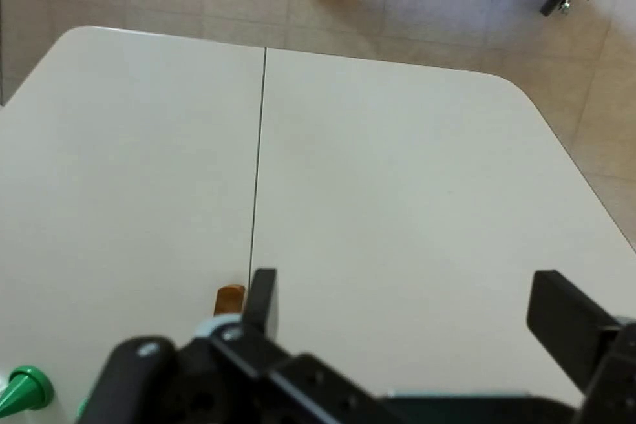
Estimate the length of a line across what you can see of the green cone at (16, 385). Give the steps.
Actual size ≈ 5.9 cm
Edges: (13, 370), (23, 409)
Size in the image = √((23 − 13)² + (409 − 370)²) = 40 px
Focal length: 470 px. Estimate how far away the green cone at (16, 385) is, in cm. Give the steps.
Distance = focal length × actual size / size in the image = 470 × 5.9 / 40 = 69.3 cm
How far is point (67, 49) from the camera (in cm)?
50.9
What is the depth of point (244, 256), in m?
0.527
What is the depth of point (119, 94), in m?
0.508
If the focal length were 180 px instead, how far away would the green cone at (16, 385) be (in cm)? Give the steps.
Distance = focal length × actual size / size in the image = 180 × 5.9 / 40 = 26.6 cm
